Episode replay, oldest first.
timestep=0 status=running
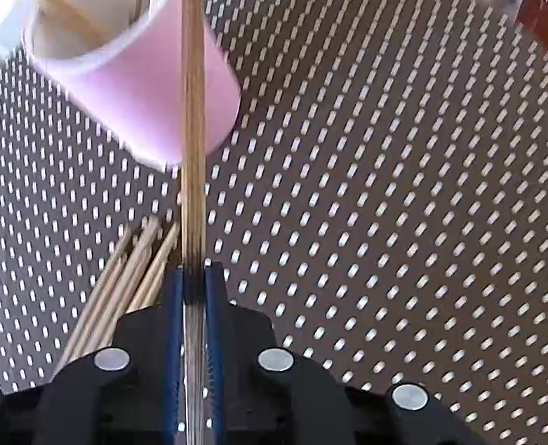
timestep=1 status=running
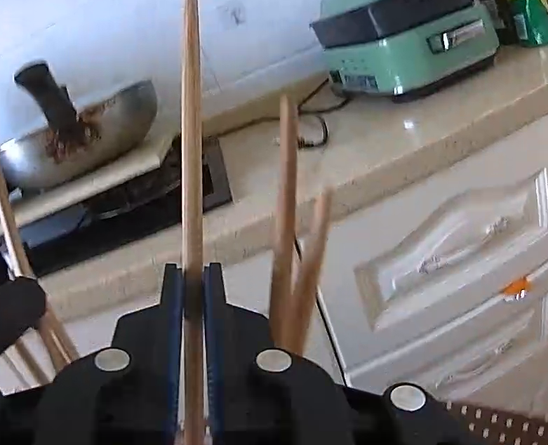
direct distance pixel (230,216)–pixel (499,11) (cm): 61.2
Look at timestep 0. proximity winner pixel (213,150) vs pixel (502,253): pixel (502,253)
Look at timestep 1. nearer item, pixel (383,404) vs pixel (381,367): pixel (383,404)
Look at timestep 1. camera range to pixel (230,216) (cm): 48.1
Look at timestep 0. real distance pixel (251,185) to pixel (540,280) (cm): 17.3
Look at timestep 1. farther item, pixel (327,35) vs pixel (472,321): pixel (327,35)
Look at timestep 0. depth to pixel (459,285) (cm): 21.0
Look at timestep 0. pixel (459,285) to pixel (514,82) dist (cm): 12.7
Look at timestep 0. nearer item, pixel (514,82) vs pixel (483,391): pixel (483,391)
